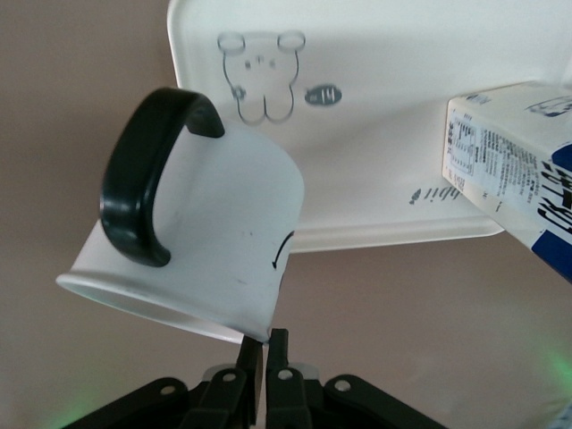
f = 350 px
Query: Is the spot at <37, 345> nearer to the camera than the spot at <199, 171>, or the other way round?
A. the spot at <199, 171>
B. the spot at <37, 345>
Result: A. the spot at <199, 171>
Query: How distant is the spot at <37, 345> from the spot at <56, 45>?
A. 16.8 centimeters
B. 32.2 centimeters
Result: B. 32.2 centimeters
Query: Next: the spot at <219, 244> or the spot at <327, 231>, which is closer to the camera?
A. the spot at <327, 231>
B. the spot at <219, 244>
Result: B. the spot at <219, 244>
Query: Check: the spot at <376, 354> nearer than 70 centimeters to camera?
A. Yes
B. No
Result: A. Yes
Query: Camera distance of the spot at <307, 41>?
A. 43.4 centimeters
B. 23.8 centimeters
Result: B. 23.8 centimeters
